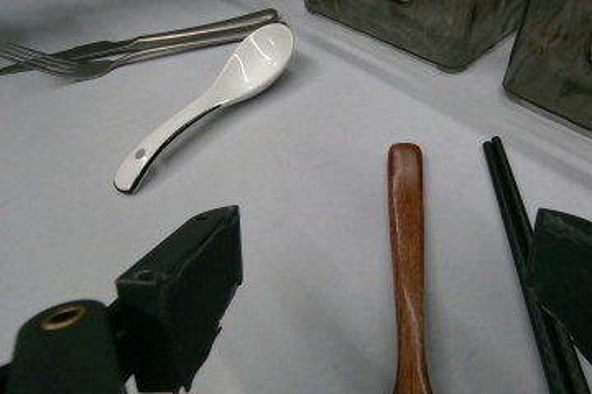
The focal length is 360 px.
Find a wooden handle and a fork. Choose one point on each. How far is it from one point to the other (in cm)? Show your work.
Wooden handle: pixel (405, 183), depth ≈ 15.5 cm
Fork: pixel (60, 66), depth ≈ 25.8 cm
Gap across the image ≈ 25.1 cm
Depth gap = 25.8 - 15.5 = 10.3 cm
Distance = √(gap across the image² + depth gap²) = √(25.1² + 10.3²) = 27.1 cm
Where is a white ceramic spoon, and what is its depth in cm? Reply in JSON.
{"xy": [257, 61], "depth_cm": 21.5}
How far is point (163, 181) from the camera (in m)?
0.181
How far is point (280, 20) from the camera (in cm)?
27.3
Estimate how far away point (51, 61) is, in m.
0.262
